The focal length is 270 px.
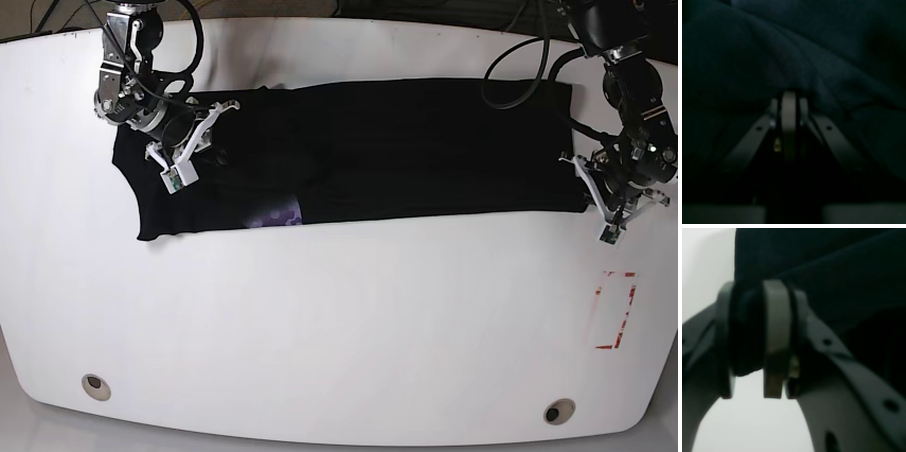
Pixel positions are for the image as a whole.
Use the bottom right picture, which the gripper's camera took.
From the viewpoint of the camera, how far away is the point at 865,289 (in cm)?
15.0

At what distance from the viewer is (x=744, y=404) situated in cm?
19.2

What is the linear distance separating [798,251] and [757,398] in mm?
101

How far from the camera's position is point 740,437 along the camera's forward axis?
20.0 cm

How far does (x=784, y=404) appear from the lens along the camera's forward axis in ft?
0.62

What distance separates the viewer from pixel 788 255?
0.486 feet

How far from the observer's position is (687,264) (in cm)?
17.0

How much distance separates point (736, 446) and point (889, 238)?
0.558ft

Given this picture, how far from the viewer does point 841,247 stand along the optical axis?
146 millimetres

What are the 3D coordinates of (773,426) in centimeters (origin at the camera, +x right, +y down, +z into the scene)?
(-1.5, 5.9, 19.4)

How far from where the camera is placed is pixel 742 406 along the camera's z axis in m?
0.19

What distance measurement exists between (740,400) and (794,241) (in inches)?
4.45

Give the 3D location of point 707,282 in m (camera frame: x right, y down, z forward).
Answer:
(-0.057, -0.038, 0.171)

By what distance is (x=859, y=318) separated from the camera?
0.16 meters

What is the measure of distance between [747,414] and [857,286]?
114mm

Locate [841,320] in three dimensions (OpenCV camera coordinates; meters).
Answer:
(0.026, -0.011, 0.156)
